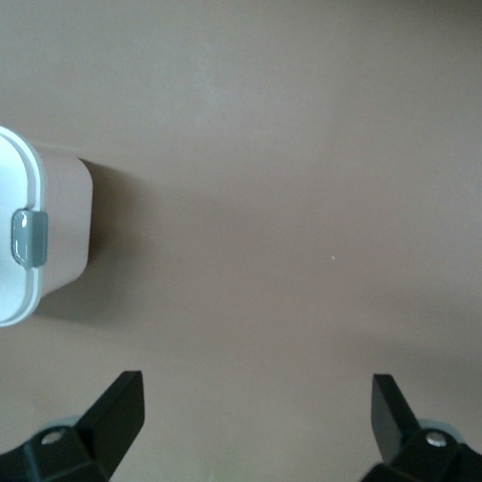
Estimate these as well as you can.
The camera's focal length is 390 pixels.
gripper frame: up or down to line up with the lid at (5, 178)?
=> up
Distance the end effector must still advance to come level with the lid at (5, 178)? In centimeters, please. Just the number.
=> 24.9
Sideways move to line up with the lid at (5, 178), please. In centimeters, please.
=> 27.8 left
